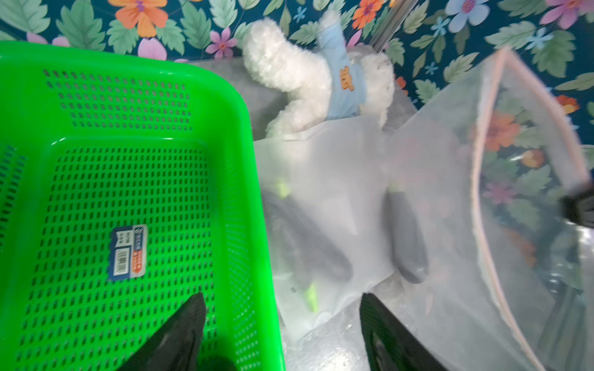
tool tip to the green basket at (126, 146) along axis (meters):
0.213
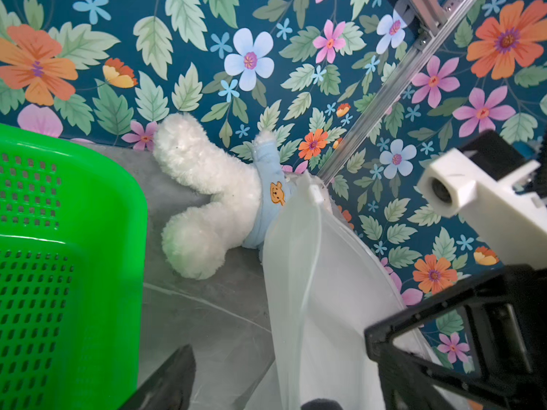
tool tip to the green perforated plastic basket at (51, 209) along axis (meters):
0.148
